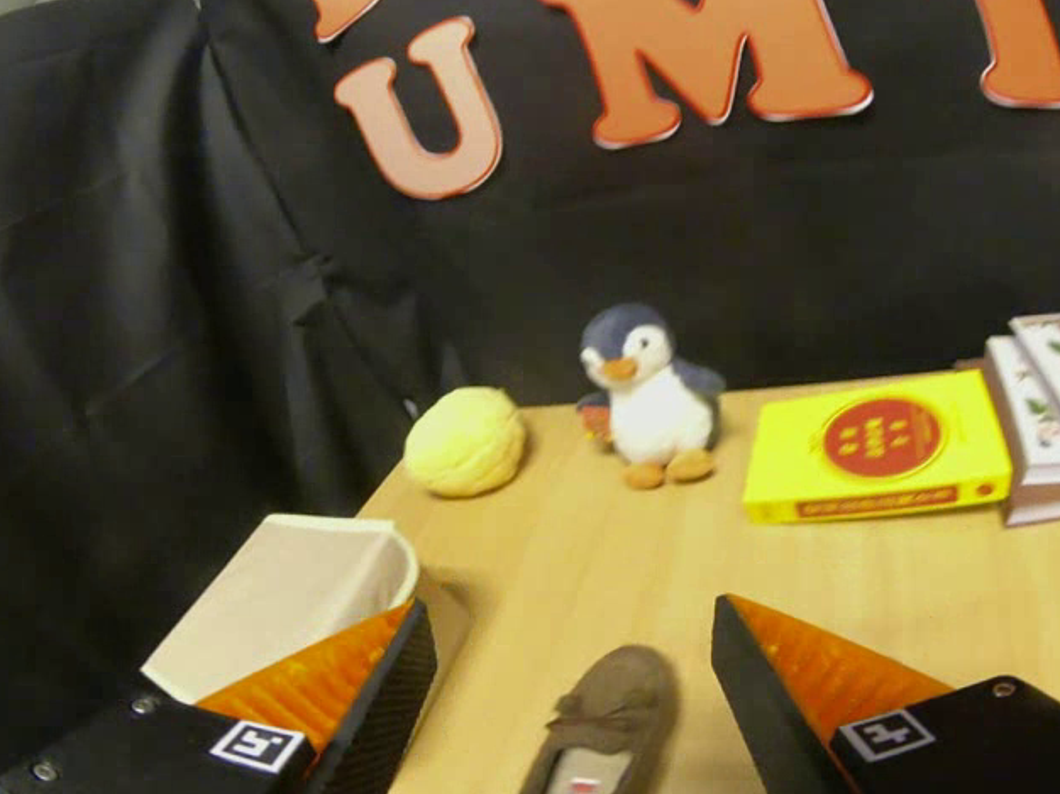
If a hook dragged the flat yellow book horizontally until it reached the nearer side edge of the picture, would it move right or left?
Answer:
right
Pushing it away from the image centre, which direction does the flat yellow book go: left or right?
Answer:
right
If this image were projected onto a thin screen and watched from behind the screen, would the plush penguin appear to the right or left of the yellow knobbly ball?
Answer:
left
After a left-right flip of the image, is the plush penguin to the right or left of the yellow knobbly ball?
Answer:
left
